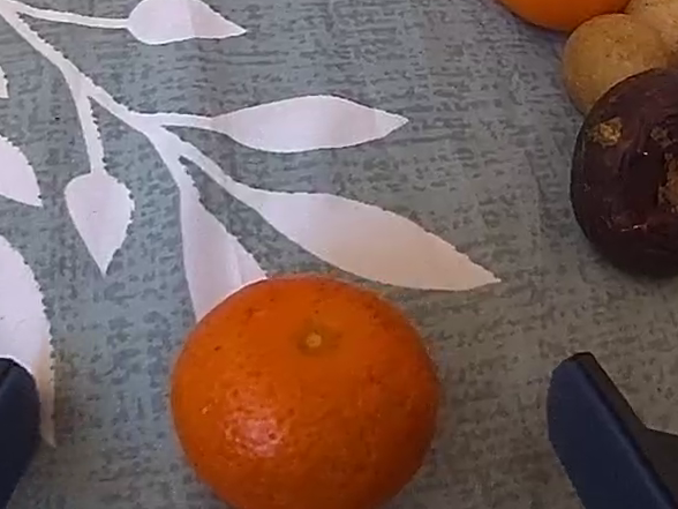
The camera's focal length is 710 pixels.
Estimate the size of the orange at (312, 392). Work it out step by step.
Real size: about 3.7 cm
Endpoints: (214, 491), (397, 308)
Size in pixels = sqrt((397 - 214)^2 + (491 - 308)^2) = 259 px
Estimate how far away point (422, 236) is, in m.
0.141
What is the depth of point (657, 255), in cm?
12.7
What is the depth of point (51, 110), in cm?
15.2
